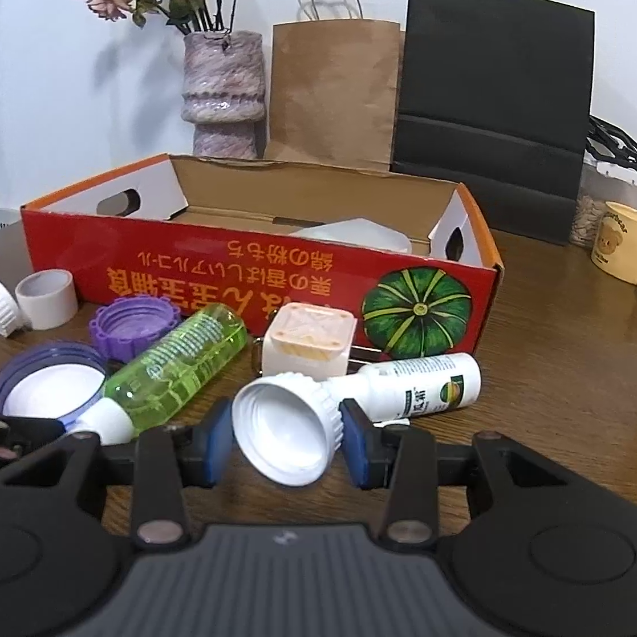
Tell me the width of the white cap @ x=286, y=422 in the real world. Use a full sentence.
To grasp the white cap @ x=286, y=422, the gripper must open about 3.8 centimeters.
